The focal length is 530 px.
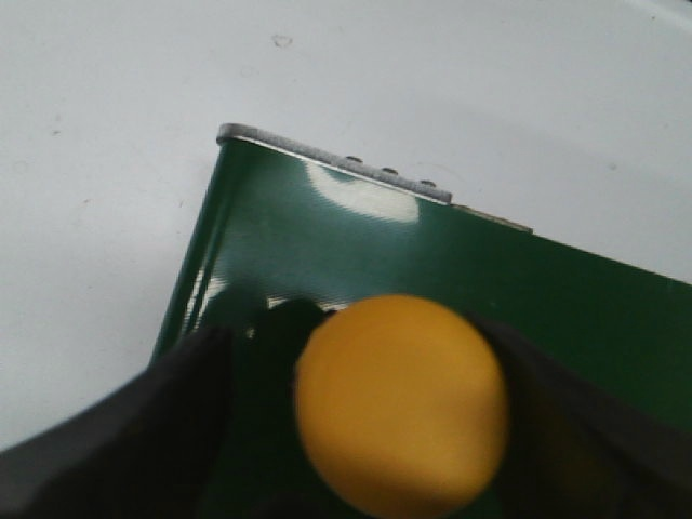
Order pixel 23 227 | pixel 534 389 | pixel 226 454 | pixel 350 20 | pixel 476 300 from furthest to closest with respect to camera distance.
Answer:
pixel 350 20 > pixel 23 227 > pixel 476 300 > pixel 226 454 > pixel 534 389

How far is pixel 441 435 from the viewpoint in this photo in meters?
0.097

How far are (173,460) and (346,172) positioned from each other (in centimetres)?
10.9

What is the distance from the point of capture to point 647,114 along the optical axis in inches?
11.46

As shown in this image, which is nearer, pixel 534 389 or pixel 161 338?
pixel 534 389

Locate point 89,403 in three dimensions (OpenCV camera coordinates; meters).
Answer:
(-0.104, 0.068, 0.216)

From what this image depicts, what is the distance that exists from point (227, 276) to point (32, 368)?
10.7 centimetres

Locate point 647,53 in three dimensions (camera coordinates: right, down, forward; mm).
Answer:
(167, -101, 297)

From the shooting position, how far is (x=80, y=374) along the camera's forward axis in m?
0.216

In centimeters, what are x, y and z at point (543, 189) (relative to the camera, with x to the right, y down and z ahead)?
(10.1, -2.3, 27.3)

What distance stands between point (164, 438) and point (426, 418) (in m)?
0.045

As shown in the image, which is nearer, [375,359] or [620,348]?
[375,359]

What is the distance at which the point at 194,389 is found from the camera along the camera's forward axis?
98 millimetres

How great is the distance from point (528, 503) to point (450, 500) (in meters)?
0.014

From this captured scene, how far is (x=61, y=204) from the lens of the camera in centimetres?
22.4

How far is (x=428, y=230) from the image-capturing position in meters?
0.180

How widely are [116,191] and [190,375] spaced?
15.6 centimetres

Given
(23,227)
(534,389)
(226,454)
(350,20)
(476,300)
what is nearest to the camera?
(534,389)

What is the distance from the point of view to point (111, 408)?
8.1 cm

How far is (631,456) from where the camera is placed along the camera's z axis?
0.226 ft

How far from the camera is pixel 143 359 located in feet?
0.729

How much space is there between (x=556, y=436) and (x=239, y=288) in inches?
4.17

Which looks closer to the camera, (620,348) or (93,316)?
(620,348)
